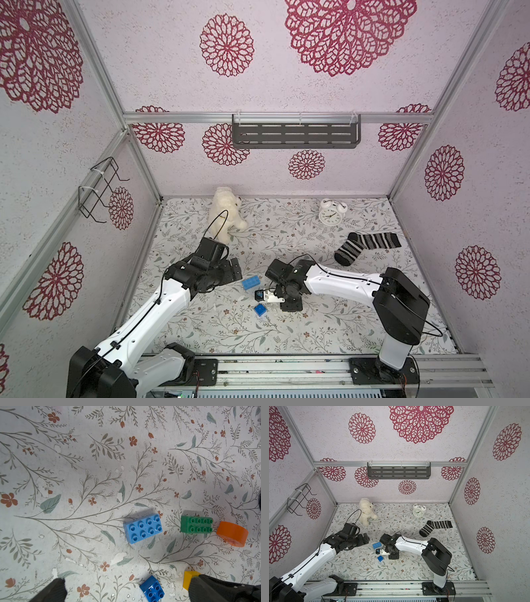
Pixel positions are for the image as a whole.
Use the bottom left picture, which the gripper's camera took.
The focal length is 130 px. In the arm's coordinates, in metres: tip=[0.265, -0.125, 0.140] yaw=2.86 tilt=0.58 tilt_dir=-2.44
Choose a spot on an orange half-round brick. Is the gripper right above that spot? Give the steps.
Orange half-round brick: at (231, 533)
Going straight down, the gripper lands at: (102, 541)
Offset right in the picture ~ 0.274 m
Offset up in the picture ~ 0.000 m
Picture right, in the arm's axes = (cos(yaw), sin(yaw)) = (cos(2.86), sin(2.86)) = (-0.961, 0.278)
Picture up, in the arm's axes = (-sin(yaw), cos(yaw)) = (-0.278, -0.961)
Move = offset right * picture right + offset up * picture up = 0.274 * (-0.961, 0.278) + 0.000 * (-0.278, -0.961) = (-0.263, 0.076) m
Goal = tip + move = (0.265, -0.125) + (-0.263, 0.076) = (0.002, -0.049) m
Length of the move = sqrt((-0.263)**2 + 0.076**2) = 0.274 m
Lined up (within 0.02 m)? 0.274 >= 0.02, so no
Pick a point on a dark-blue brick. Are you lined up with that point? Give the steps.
Dark-blue brick: at (151, 591)
Going straight down, the gripper lands at: (102, 541)
Offset right in the picture ~ 0.080 m
Offset up in the picture ~ -0.083 m
Picture right, in the arm's axes = (cos(yaw), sin(yaw)) = (cos(2.86), sin(2.86)) = (-0.961, 0.278)
Picture up, in the arm's axes = (-sin(yaw), cos(yaw)) = (-0.278, -0.961)
Move = offset right * picture right + offset up * picture up = 0.080 * (-0.961, 0.278) + (-0.083) * (-0.278, -0.961) = (-0.054, 0.102) m
Goal = tip + move = (0.265, -0.125) + (-0.054, 0.102) = (0.211, -0.023) m
Length of the move = sqrt((-0.054)**2 + 0.102**2) = 0.115 m
Lined up (within 0.02 m)? 0.115 >= 0.02, so no
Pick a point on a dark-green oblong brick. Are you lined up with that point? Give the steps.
Dark-green oblong brick: at (196, 525)
Going straight down, the gripper lands at: (102, 541)
Offset right in the picture ~ 0.180 m
Offset up in the picture ~ 0.020 m
Picture right, in the arm's axes = (cos(yaw), sin(yaw)) = (cos(2.86), sin(2.86)) = (-0.961, 0.278)
Picture up, in the arm's axes = (-sin(yaw), cos(yaw)) = (-0.278, -0.961)
Move = offset right * picture right + offset up * picture up = 0.180 * (-0.961, 0.278) + 0.020 * (-0.278, -0.961) = (-0.179, 0.031) m
Goal = tip + move = (0.265, -0.125) + (-0.179, 0.031) = (0.086, -0.094) m
Length of the move = sqrt((-0.179)**2 + 0.031**2) = 0.182 m
Lined up (within 0.02 m)? 0.182 >= 0.02, so no
